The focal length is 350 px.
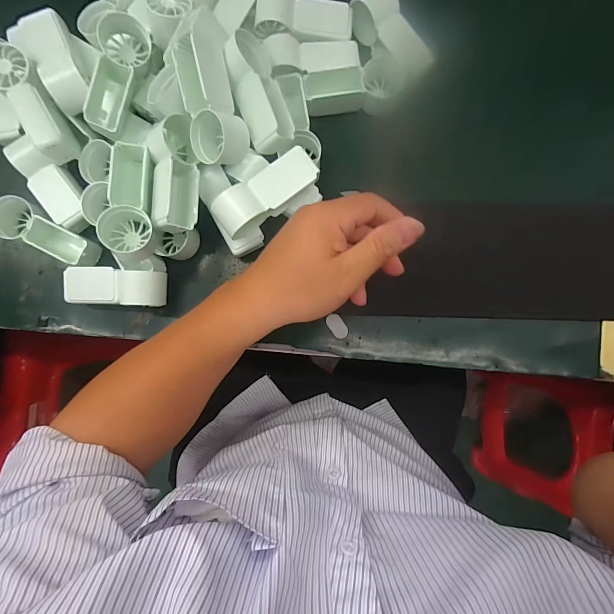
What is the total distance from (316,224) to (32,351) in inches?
24.92

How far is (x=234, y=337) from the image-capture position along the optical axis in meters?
0.245

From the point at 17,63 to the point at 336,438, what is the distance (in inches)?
16.78

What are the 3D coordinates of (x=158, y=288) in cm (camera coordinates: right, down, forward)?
(-13.7, -1.7, 31.9)

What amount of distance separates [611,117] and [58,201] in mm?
558

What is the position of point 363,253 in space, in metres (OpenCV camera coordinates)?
(0.037, -0.035, 0.226)

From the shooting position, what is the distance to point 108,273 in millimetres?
312

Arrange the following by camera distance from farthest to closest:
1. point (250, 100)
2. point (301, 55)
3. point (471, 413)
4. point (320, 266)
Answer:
1. point (471, 413)
2. point (301, 55)
3. point (250, 100)
4. point (320, 266)

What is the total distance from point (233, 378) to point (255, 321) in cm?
42.1

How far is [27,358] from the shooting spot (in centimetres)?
60.9

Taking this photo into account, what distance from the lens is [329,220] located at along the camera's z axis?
0.227 meters

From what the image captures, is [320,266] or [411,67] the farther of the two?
[411,67]

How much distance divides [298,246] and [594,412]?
2.367 ft

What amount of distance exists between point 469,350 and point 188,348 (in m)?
0.256

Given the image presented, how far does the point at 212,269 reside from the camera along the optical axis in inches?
13.49

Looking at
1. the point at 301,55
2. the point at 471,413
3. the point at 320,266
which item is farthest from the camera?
the point at 471,413

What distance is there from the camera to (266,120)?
0.288 metres

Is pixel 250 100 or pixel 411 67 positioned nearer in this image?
pixel 250 100

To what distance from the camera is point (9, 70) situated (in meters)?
0.291

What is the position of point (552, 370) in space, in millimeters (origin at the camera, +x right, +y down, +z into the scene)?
(237, 61, 336)

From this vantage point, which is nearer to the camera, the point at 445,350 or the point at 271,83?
the point at 271,83

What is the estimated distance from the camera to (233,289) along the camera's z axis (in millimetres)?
248

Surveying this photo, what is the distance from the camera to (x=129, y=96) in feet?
1.037
